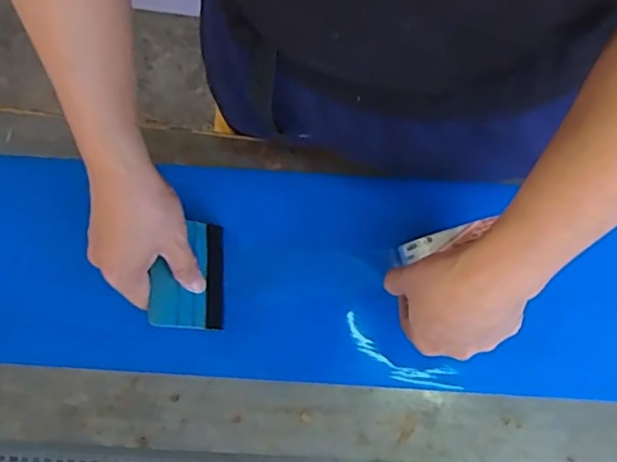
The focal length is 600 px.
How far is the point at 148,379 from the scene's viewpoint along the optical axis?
20.78 inches

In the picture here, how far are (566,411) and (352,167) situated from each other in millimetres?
288

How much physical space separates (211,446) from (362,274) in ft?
0.67

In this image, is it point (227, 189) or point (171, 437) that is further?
point (227, 189)

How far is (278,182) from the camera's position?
1.909 ft

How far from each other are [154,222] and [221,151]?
157mm

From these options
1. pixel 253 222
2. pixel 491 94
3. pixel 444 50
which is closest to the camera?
pixel 444 50

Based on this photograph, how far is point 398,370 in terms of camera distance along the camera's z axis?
1.737 ft

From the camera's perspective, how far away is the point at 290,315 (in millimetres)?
546

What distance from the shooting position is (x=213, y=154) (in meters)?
0.60

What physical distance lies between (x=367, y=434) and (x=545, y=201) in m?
0.27

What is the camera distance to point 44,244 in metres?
0.57

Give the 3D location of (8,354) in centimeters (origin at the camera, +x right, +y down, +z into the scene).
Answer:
(-26.8, 11.1, 53.6)

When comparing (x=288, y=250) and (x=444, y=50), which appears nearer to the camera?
(x=444, y=50)

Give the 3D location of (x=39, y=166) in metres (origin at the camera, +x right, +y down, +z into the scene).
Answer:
(-0.259, -0.061, 0.590)

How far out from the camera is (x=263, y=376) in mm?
532

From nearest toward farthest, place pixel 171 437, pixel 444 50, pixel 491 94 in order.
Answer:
pixel 444 50 → pixel 491 94 → pixel 171 437

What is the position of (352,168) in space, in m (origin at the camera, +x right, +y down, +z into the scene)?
(0.040, -0.056, 0.556)

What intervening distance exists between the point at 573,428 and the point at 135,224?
0.41 m

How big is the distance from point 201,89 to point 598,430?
1170 millimetres

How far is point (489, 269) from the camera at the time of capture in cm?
37.0

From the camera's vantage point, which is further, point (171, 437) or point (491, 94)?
point (171, 437)

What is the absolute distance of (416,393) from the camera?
524mm
